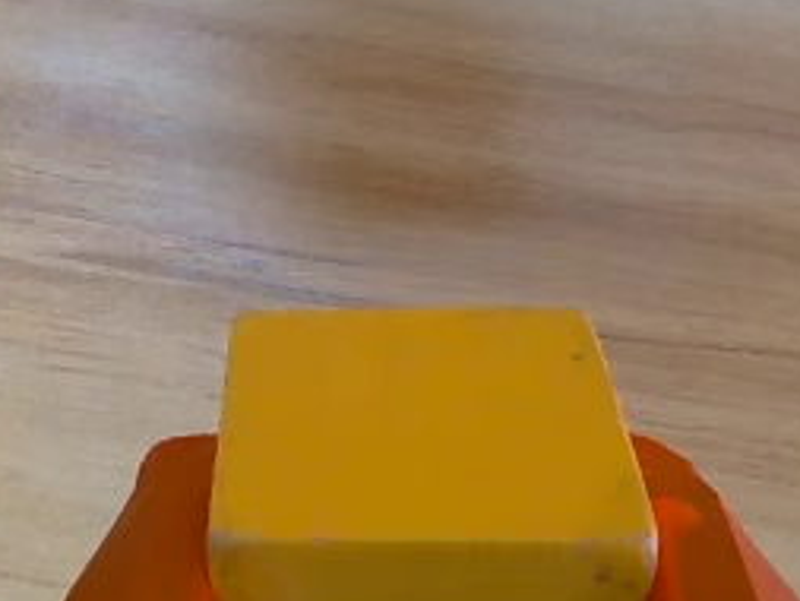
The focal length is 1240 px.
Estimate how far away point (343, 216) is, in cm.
20.8
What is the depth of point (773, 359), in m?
0.222
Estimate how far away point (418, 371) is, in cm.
13.6
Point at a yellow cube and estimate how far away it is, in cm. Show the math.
Location: (431, 514)
Edge pixels: (210, 545), (652, 545)
Span in the image = 652 - 210 = 442 px
Real span: about 4.2 cm
Distance = focal length * real span / span in the image = 1240 * 4.2 / 442 = 11.8 cm
